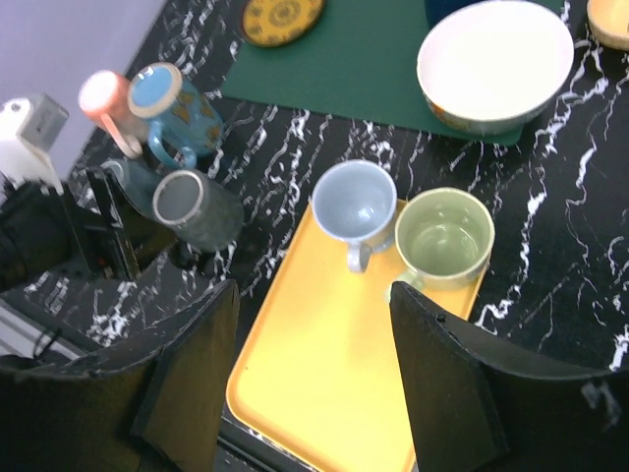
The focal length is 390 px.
**Question:** Sliding the blue mug at 178,113 straight sideways in the image until it meets the grey ceramic mug at 355,196, which direction would it travel: left or right?
**Answer:** Right

**Question:** Moving leftward in the image from the blue mug at 178,113, is the gripper heading away from or toward the grey ceramic mug at 355,196?
**Answer:** Away from

